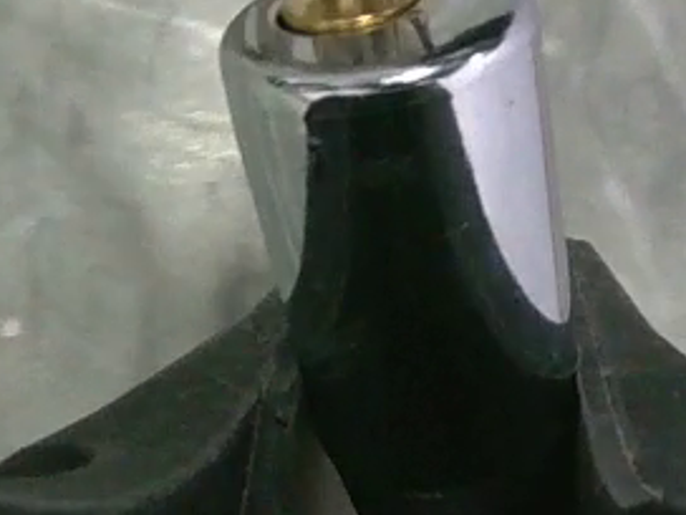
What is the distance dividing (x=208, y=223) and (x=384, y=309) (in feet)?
0.233

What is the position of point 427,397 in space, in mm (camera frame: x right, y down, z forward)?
(7, 11, 91)

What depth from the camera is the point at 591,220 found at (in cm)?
18.8

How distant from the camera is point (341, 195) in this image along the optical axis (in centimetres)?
8.1

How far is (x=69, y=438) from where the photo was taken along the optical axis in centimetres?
8.8

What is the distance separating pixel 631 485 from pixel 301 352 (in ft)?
0.107

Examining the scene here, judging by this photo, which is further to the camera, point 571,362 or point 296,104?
point 571,362

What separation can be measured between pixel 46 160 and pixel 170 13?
27mm

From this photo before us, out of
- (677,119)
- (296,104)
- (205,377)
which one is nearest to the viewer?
(296,104)

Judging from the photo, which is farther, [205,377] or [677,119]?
[677,119]

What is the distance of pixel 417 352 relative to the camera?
88 millimetres

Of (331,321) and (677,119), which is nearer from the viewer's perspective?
(331,321)

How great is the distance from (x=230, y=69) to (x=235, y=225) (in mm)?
71

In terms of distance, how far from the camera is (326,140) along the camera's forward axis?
0.078 meters

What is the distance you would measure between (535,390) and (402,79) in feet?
0.107

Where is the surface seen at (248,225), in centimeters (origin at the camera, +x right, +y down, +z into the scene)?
(-1.3, -0.5, 15.6)

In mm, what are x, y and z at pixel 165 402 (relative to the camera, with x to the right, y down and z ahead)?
(-14, 11, 94)

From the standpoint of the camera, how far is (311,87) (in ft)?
0.253

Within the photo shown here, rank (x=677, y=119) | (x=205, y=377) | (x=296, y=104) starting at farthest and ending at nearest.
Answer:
(x=677, y=119)
(x=205, y=377)
(x=296, y=104)

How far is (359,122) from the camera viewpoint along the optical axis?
0.077 meters

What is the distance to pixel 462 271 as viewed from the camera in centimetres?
8.5

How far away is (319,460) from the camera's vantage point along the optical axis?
0.332ft
